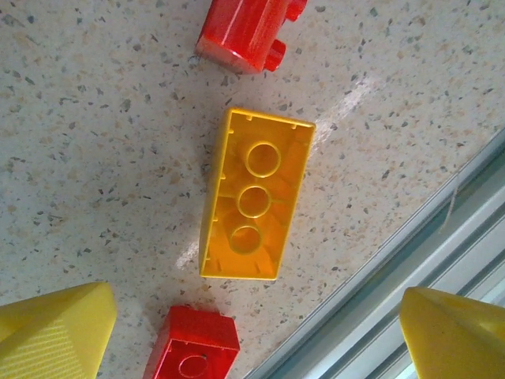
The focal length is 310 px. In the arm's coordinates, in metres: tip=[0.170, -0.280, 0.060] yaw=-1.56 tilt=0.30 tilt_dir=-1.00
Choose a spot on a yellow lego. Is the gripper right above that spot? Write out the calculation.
Yellow lego: at (255, 206)
Where the gripper would land: (239, 255)
Offset right in the image: about 0.006 m
Offset up in the image: about 0.020 m
Image right, in the arm's axes = (cos(yaw), sin(yaw)) = (cos(-1.56), sin(-1.56)) = (0.011, -1.000)
Image up, in the arm's axes = (-sin(yaw), cos(yaw)) = (1.000, 0.011)
Move = offset right * image right + offset up * image up = 0.006 * (0.011, -1.000) + 0.020 * (1.000, 0.011) = (0.020, -0.006) m
Goal = tip + move = (0.170, -0.280) + (0.020, -0.006) = (0.190, -0.286) m
Length of the move = sqrt(0.020^2 + (-0.006)^2) = 0.021 m
Lined up (within 0.02 m)? 0.021 >= 0.02, so no
